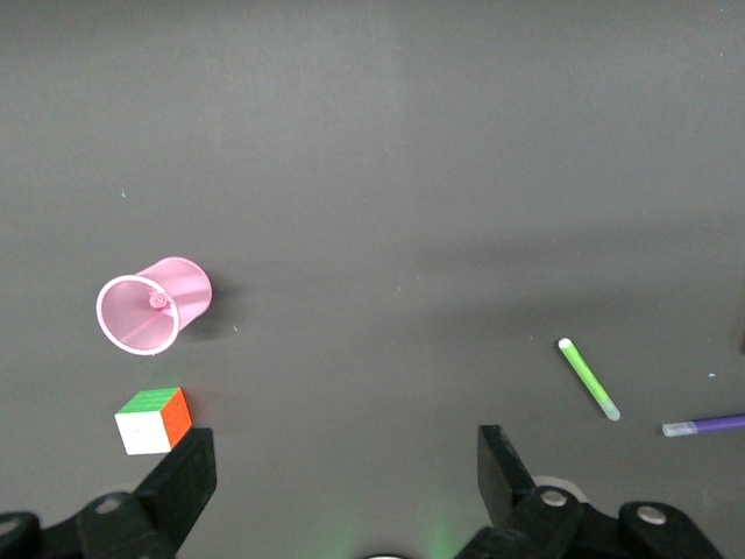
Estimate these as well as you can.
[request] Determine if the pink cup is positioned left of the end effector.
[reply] Yes
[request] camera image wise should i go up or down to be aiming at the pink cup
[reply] Up
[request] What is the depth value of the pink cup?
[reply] 0.480 meters
